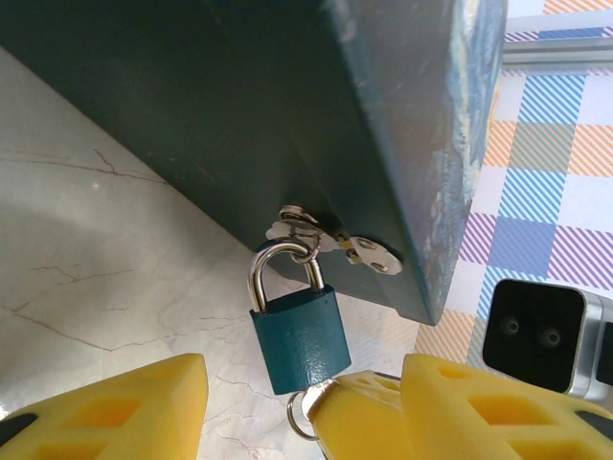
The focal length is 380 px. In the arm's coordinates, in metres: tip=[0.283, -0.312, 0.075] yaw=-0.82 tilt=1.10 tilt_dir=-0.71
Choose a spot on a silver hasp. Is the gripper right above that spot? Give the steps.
Silver hasp: pixel (369, 254)
Where the gripper would land: (145, 316)
Offset right in the image ≈ 0.021 m
Offset up in the image ≈ 0.025 m
Image right, in the arm's axes = (cos(yaw), sin(yaw)) = (cos(-0.82), sin(-0.82)) = (0.682, -0.731)
Image up, in the arm's axes = (-sin(yaw), cos(yaw)) = (0.731, 0.682)
Move = offset right × image right + offset up × image up = 0.021 × (0.682, -0.731) + 0.025 × (0.731, 0.682) = (0.033, 0.002) m
New position = tip + move = (0.283, -0.312) + (0.033, 0.002) = (0.316, -0.310) m
Distance to move = √(0.033² + 0.002²) = 0.033 m
Lined up (within 0.02 m)? 0.033 ≥ 0.02, so no
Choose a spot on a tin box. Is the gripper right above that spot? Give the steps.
Tin box: pixel (287, 115)
Where the gripper would land: (145, 316)
Offset right in the image ≈ -0.013 m (measured in the arm's xy plane; from this camera angle, the point appears right of the landing spot)
Offset up in the image ≈ 0.062 m
Image right, in the arm's axes = (cos(yaw), sin(yaw)) = (cos(-0.82), sin(-0.82)) = (0.682, -0.731)
Image up, in the arm's axes = (-sin(yaw), cos(yaw)) = (0.731, 0.682)
Move = offset right × image right + offset up × image up = -0.013 × (0.682, -0.731) + 0.062 × (0.731, 0.682) = (0.036, 0.052) m
New position = tip + move = (0.283, -0.312) + (0.036, 0.052) = (0.319, -0.260) m
Distance to move = √(0.036² + 0.052²) = 0.063 m
Lined up (within 0.02 m)? 0.063 ≥ 0.02, so no
